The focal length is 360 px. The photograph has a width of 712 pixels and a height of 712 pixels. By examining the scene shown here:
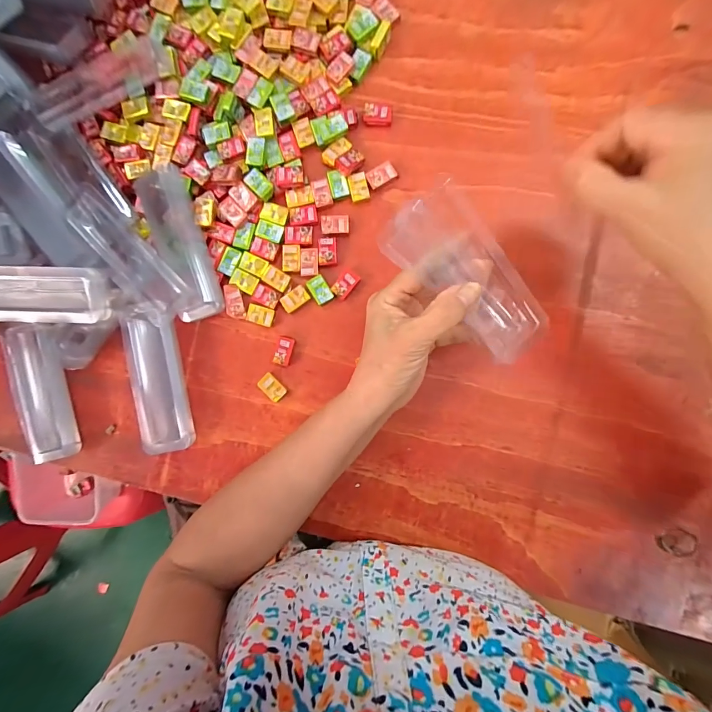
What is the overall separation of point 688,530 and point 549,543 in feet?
0.384

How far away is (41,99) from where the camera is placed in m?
0.343

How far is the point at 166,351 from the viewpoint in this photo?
0.333 meters

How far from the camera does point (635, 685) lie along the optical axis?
0.192 metres

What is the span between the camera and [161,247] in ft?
1.097

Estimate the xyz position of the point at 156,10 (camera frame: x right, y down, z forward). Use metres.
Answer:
(-0.188, -0.326, 0.340)

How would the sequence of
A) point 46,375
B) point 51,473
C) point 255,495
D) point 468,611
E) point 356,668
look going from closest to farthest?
point 356,668 < point 468,611 < point 255,495 < point 46,375 < point 51,473

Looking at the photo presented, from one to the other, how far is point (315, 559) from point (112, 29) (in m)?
0.512

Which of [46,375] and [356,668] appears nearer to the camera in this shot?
[356,668]

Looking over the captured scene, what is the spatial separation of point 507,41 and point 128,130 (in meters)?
0.361

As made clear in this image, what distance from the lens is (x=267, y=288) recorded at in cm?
34.0

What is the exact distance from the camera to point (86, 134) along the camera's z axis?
352 millimetres

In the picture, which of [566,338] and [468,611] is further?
[566,338]

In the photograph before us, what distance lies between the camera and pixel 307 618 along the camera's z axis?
0.765 ft

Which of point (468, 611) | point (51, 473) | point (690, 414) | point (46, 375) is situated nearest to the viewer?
point (468, 611)

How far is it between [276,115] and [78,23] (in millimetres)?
202

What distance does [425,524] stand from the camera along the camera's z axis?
333mm

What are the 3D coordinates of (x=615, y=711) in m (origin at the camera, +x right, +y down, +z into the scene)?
(0.134, 0.185, 0.187)

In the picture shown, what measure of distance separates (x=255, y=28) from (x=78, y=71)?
0.597 feet

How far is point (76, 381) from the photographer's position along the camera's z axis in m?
0.351

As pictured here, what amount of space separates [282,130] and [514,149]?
0.213 metres

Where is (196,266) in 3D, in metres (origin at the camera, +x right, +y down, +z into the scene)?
(-0.146, -0.083, 0.332)
